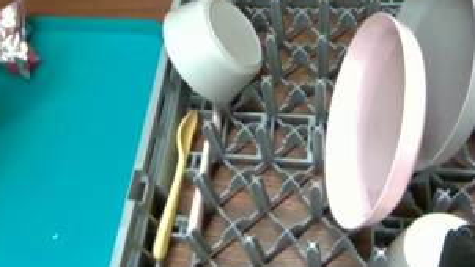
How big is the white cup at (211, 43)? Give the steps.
True span: about 10.3 cm
Edge pixels: (185, 4), (241, 88)
Span in the image = sqrt((241 - 185)^2 + (88 - 4)^2) = 101 px
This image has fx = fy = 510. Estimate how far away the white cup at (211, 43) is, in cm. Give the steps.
Depth = focal length * true span / span in the image = 510 * 10.3 / 101 = 52.0 cm
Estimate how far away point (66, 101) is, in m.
0.655
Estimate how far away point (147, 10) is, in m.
0.718
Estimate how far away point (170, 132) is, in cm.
53.8
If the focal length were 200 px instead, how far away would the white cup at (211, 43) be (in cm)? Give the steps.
Depth = focal length * true span / span in the image = 200 * 10.3 / 101 = 20.4 cm
